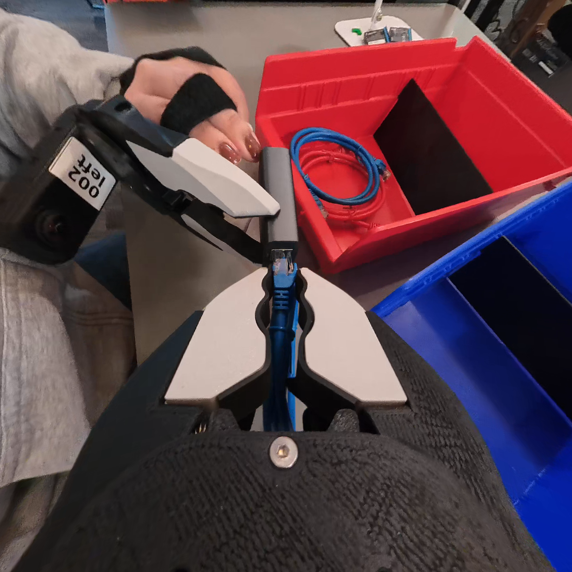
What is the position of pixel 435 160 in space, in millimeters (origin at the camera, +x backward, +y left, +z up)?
(-282, -176, 147)

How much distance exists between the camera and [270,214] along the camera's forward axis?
0.120m

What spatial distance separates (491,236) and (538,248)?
0.167 meters

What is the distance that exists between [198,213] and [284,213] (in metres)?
0.084

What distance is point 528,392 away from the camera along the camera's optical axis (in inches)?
9.44

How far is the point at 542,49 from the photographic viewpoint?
0.424 m

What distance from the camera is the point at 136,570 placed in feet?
0.120

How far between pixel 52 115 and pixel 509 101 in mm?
473

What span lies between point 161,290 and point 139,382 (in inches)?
7.59

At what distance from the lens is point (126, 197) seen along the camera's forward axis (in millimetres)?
276

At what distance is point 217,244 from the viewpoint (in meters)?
0.190

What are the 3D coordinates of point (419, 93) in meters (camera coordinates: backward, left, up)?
(-0.295, -0.164, 0.236)

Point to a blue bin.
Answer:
(464, 356)

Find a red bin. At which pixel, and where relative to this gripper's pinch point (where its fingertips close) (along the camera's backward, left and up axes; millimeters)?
(464, 71), offset (-169, -234, 272)

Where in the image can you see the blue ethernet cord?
[280,297]

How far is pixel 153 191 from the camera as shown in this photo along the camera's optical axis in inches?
6.74

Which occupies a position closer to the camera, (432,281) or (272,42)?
(432,281)

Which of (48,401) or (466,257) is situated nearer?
(48,401)

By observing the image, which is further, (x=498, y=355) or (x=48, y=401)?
(x=498, y=355)

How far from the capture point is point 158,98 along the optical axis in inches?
5.74
